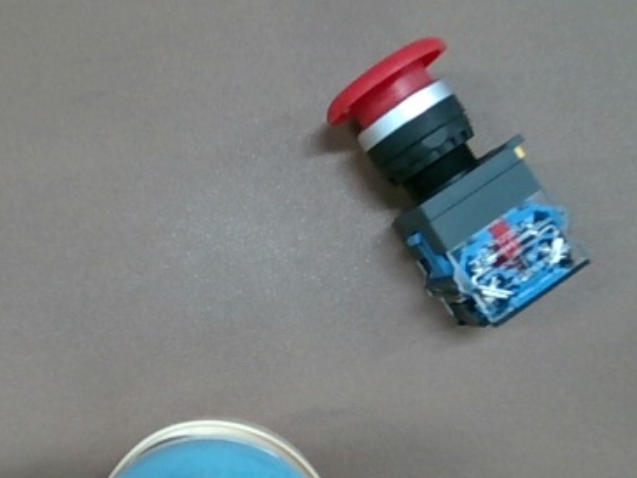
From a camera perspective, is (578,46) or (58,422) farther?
(578,46)

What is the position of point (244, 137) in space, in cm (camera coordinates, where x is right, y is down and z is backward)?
(-2.3, -3.1, -21.2)

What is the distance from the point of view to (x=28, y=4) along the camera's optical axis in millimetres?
210

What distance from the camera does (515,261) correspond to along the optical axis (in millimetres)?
187

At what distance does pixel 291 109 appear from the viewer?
0.215 metres

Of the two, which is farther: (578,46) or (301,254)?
(578,46)

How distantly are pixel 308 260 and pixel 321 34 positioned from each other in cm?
7.2

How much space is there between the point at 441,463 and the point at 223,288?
85mm

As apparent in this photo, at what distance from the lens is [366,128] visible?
194 millimetres

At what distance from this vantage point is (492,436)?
20.8cm

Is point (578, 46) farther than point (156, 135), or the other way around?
point (578, 46)

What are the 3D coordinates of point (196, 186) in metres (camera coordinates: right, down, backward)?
(-0.038, -0.016, -0.208)

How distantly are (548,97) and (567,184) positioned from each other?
29 mm

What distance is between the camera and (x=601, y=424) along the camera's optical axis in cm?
21.3

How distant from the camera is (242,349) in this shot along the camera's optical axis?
0.664ft

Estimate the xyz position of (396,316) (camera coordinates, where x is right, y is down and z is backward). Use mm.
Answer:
(23, 24, -210)

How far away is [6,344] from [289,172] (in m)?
0.101

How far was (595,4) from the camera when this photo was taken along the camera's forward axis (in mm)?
233

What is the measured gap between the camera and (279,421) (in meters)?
0.201

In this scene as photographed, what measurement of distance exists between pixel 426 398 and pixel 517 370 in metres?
0.030

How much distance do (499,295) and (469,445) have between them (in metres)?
0.052
